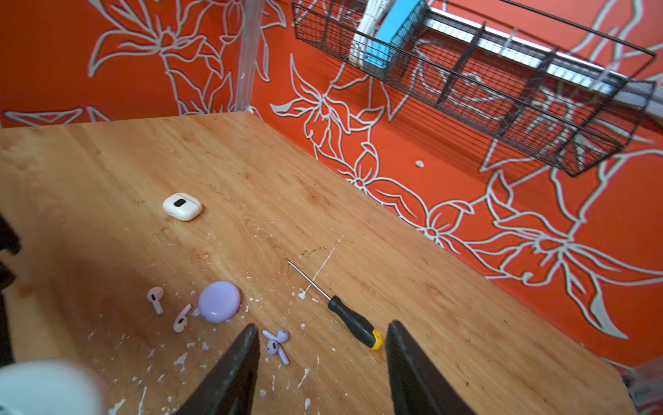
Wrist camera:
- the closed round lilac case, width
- Just about 48 mm.
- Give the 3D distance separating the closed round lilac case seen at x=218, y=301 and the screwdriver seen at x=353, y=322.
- It comes to 184 mm.
